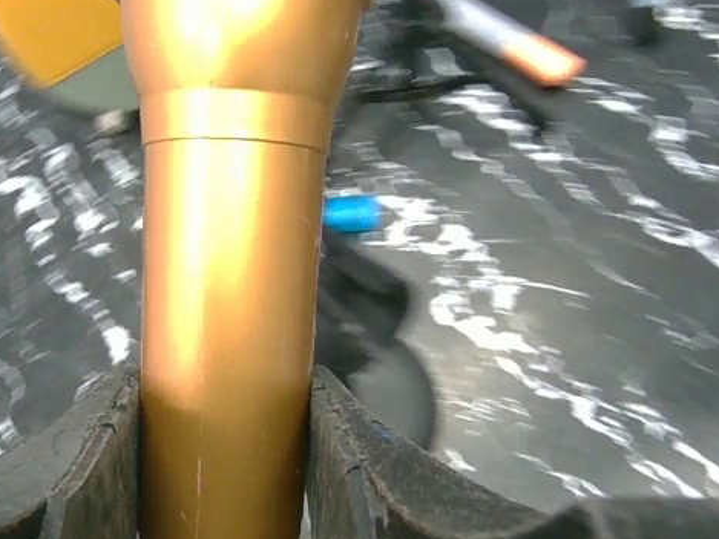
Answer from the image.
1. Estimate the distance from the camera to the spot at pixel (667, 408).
42.4 centimeters.
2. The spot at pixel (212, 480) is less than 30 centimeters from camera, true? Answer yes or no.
Yes.
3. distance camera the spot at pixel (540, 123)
51.1 centimeters.
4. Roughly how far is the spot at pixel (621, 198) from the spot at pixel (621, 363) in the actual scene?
11.6 centimeters.
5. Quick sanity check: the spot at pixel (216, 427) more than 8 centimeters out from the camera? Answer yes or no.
Yes.
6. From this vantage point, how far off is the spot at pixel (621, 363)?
43.6 centimeters.
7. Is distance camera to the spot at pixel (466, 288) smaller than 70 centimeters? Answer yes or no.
Yes.
